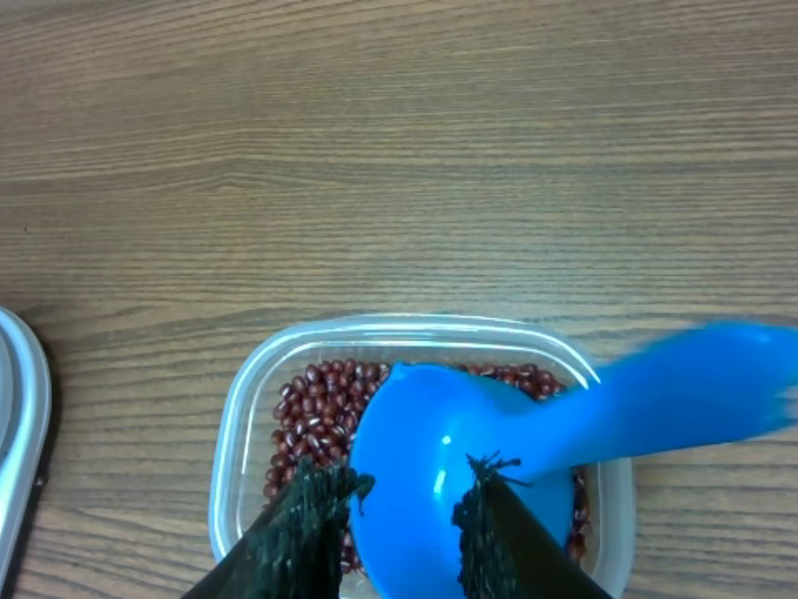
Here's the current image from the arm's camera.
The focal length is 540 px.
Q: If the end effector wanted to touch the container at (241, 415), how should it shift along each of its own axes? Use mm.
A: 70 millimetres to the left, 66 millimetres down and 111 millimetres forward.
